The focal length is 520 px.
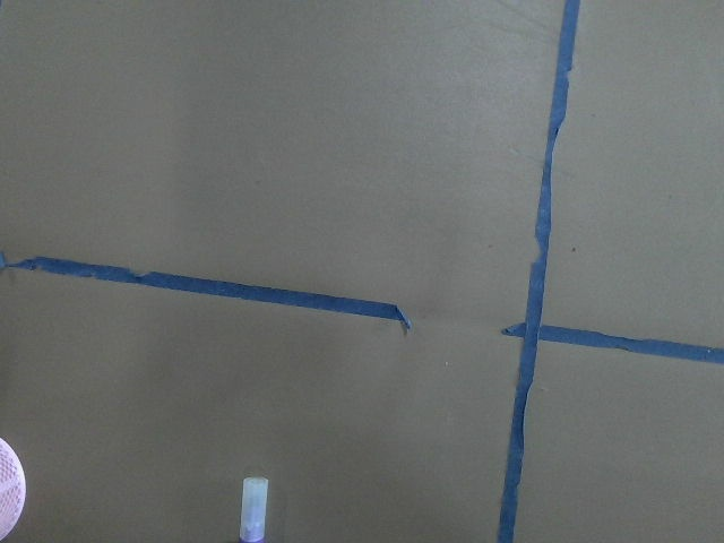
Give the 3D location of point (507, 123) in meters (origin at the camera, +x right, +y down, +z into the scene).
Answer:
(0.097, -0.099, 0.354)

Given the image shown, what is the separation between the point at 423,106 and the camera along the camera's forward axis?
35.5 centimetres

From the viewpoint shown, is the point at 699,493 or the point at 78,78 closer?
the point at 699,493

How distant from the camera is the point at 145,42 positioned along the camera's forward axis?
1.185 ft

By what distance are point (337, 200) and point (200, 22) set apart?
15.7 cm

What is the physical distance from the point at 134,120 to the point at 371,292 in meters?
0.201

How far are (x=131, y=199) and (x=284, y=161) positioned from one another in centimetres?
10.7

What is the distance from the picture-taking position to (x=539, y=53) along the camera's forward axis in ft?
1.168

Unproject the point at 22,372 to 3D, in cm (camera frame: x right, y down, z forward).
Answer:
(-22.8, 6.9, 34.9)

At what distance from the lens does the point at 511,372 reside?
34.4cm

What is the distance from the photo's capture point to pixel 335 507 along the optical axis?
0.341m

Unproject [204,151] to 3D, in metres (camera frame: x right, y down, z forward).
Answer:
(-0.108, -0.081, 0.356)

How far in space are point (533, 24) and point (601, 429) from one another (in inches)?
10.85

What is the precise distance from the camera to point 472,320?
13.65 inches

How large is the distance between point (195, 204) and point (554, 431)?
0.283m

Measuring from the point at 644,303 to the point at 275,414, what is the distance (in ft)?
0.835

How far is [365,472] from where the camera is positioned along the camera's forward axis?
34.2cm

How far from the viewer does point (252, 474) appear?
13.51 inches

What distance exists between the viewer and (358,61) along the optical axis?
0.358m
